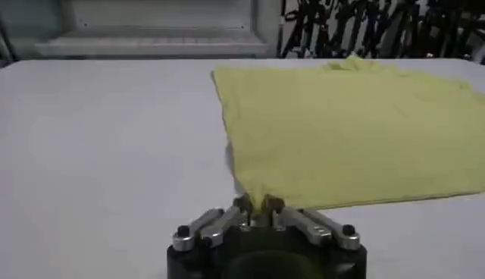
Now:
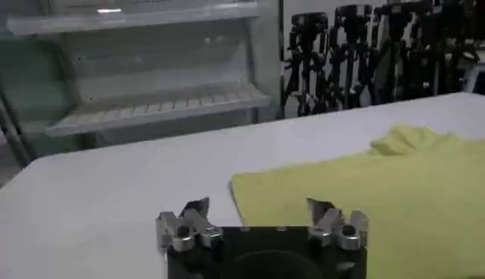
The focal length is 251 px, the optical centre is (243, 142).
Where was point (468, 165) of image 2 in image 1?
[430, 110]
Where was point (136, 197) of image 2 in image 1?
[112, 98]
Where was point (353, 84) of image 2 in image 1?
[357, 47]
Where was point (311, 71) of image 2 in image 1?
[315, 24]
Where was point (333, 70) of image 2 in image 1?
[337, 29]
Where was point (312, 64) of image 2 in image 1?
[317, 17]
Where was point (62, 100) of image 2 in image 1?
[56, 22]
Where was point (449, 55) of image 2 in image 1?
[461, 29]
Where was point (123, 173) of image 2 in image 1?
[104, 80]
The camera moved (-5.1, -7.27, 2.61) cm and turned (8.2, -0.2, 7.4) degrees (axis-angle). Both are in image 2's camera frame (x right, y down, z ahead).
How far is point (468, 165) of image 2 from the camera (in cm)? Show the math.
Same point in image 1: (430, 110)
Lens distortion: small
Without the rotation = (430, 110) rotated by (-8.2, 0.2, -7.4) degrees = (425, 122)
Parallax in x = 425 - 468 = -43 px
Pixels from centre = 425 - 243 = 182 px
Depth = (focal length * move right - pixels from centre * move ahead) / parallax = (251 * (-5.1) - 182 * 2.61) / (-43) = (-1280.1 - 475.02) / (-43) = -1755.12 / (-43) = 40.8 cm
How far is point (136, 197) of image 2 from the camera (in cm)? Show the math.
Same point in image 1: (112, 98)
Lens distortion: small
Without the rotation = (112, 98) rotated by (-8.2, 0.2, -7.4) degrees = (112, 151)
Parallax in y = 151 - 197 = -46 px
Pixels from centre = 151 - 142 = 9 px
Depth = (focal length * move down - pixels from centre * move ahead) / parallax = (251 * (-7.27) - 9 * 2.61) / (-46) = (-1824.77 - 23.49) / (-46) = -1848.26 / (-46) = 40.2 cm
